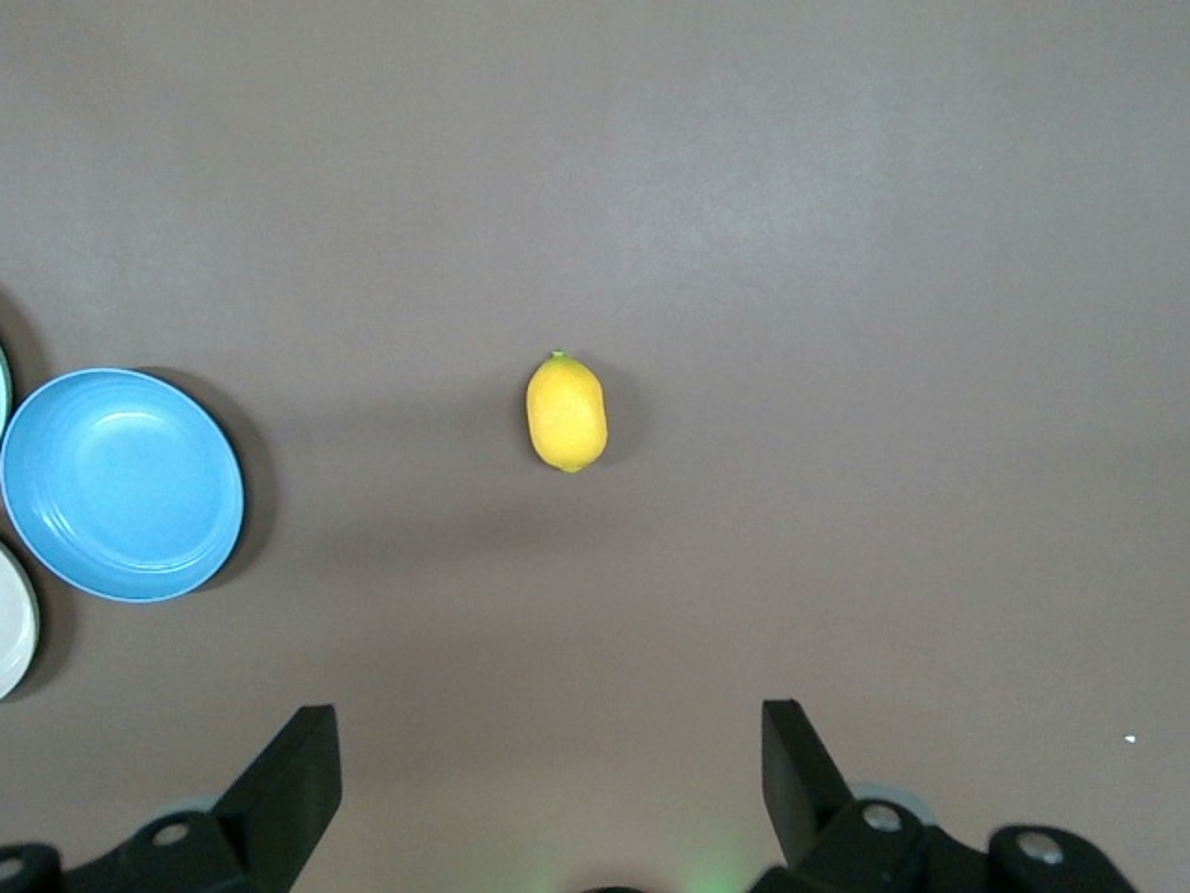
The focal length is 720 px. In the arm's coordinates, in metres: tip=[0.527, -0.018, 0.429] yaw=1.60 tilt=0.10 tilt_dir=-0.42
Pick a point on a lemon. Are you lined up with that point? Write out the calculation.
Lemon: pixel (566, 415)
Going straight down, the gripper lands at: (601, 423)
Offset right in the image ≈ -0.027 m
Offset up in the image ≈ 0.008 m
Image right, in the arm's axes = (cos(yaw), sin(yaw)) = (cos(1.60), sin(1.60)) = (-0.029, 1.000)
Image up, in the arm's axes = (-sin(yaw), cos(yaw)) = (-1.000, -0.029)
Move = offset right × image right + offset up × image up = -0.027 × (-0.029, 1.000) + 0.008 × (-1.000, -0.029) = (-0.007, -0.027) m
Goal = tip + move = (0.527, -0.018) + (-0.007, -0.027) = (0.520, -0.045) m
Distance to move = √((-0.007)² + (-0.027)²) = 0.028 m
Lined up (within 0.02 m)? 0.028 ≥ 0.02, so no
